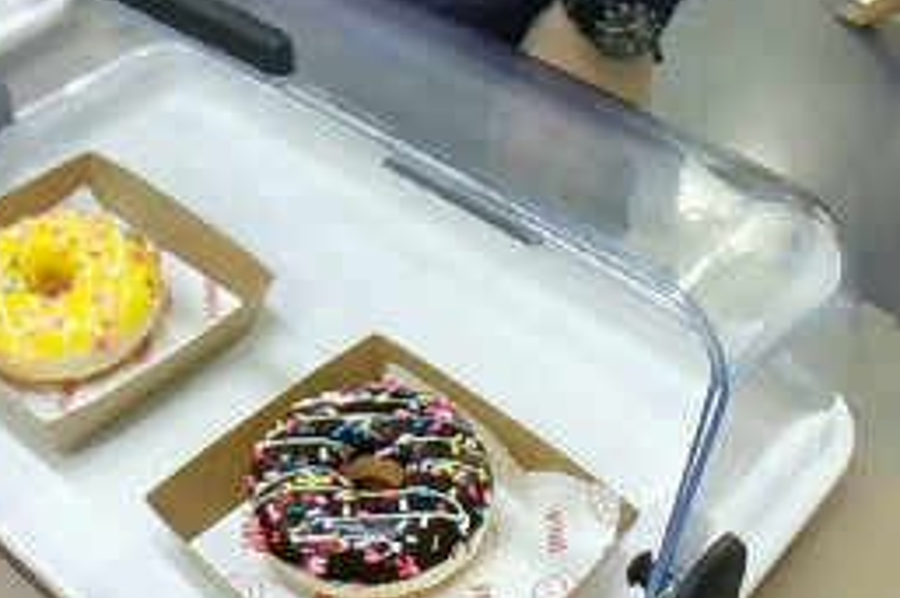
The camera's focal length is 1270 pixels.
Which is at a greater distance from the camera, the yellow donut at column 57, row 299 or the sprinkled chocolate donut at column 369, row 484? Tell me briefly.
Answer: The yellow donut sits farther back.
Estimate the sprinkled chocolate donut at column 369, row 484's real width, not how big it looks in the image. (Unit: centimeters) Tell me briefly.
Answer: I'd estimate 9.1 cm.
